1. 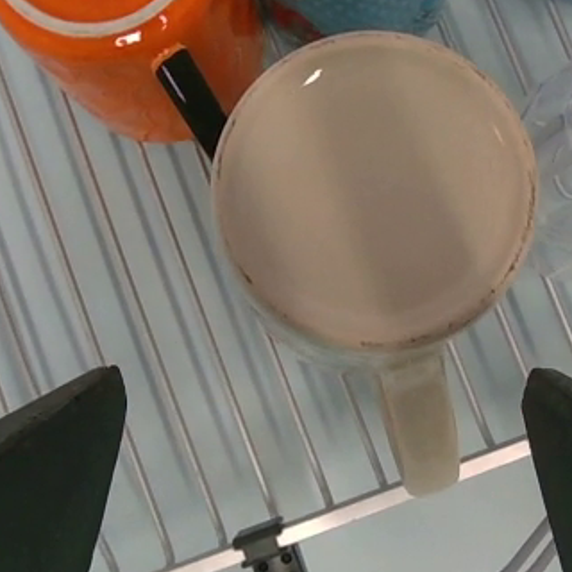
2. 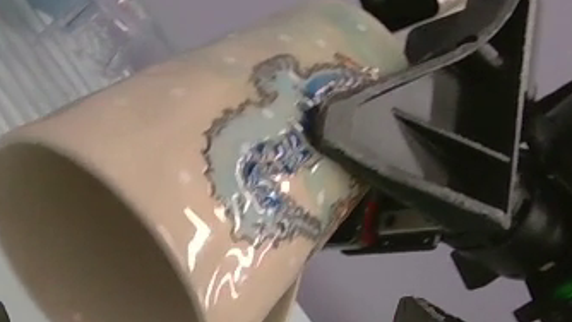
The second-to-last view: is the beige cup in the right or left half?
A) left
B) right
B)
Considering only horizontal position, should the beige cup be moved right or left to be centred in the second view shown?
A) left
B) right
B)
